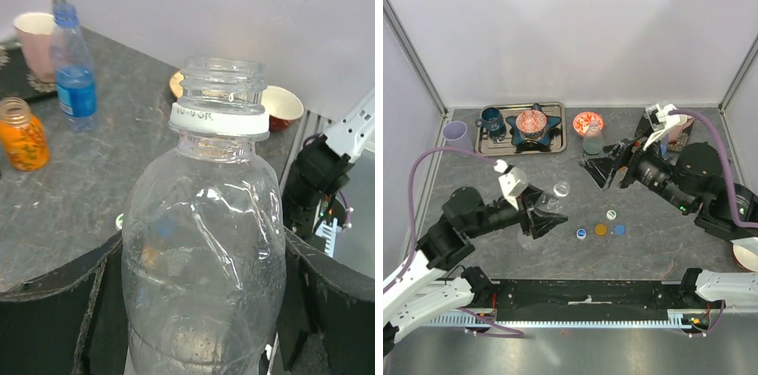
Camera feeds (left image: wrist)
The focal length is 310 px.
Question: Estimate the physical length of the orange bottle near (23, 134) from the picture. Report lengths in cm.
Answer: Probably 11.9 centimeters.

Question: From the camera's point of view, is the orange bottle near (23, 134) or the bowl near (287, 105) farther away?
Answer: That would be the bowl.

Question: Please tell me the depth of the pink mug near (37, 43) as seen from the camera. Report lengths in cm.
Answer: Estimated at 55.4 centimeters.

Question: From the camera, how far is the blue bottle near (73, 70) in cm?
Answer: Maybe 48.4 centimeters.

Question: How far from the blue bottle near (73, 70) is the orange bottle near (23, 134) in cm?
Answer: Straight line: 12.8 centimeters.

